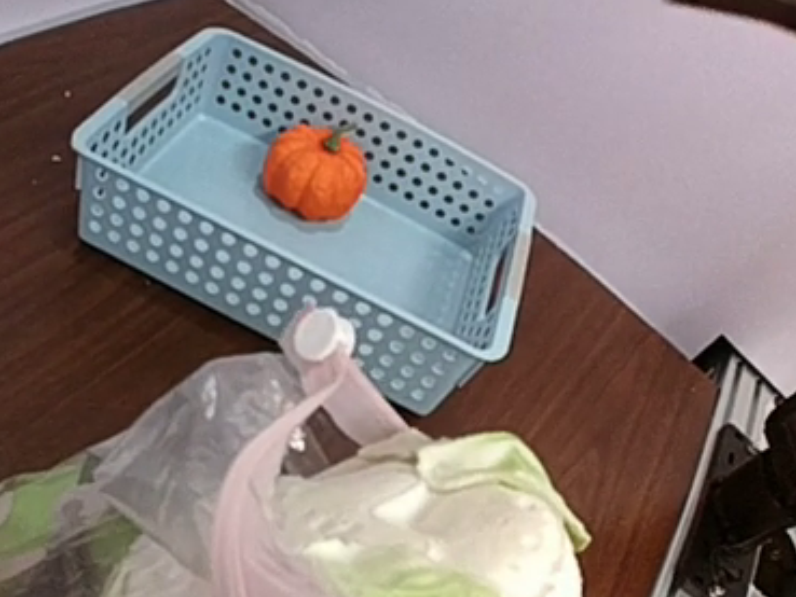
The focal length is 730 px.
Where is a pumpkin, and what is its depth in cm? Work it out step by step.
Position in the image: (316, 167)
Edges: (264, 170), (365, 176)
Apparent span = √((365 - 264)² + (176 - 170)²) = 101 px
Real span ≈ 7.6 cm
Depth = focal length · real span / apparent span = 730 · 7.6 / 101 = 54.9 cm
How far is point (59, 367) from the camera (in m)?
0.41
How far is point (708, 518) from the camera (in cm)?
52.0
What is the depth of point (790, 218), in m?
0.59
